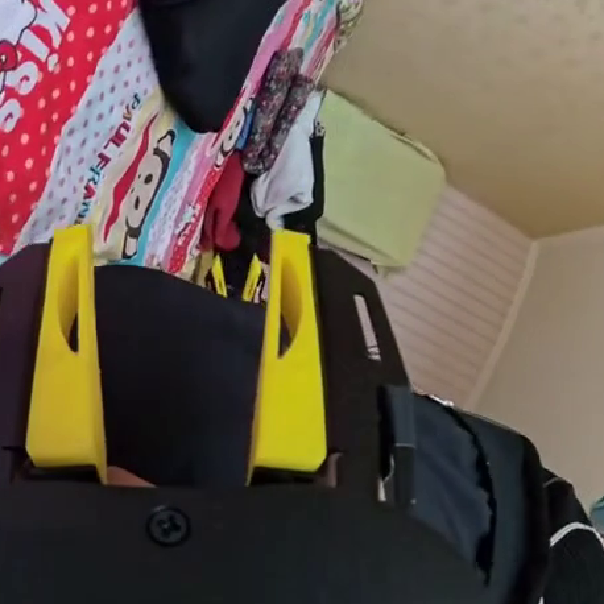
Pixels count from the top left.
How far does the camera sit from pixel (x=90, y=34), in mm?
197
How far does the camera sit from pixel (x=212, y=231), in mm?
883
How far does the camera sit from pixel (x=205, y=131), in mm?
448
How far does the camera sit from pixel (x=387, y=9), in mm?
1390
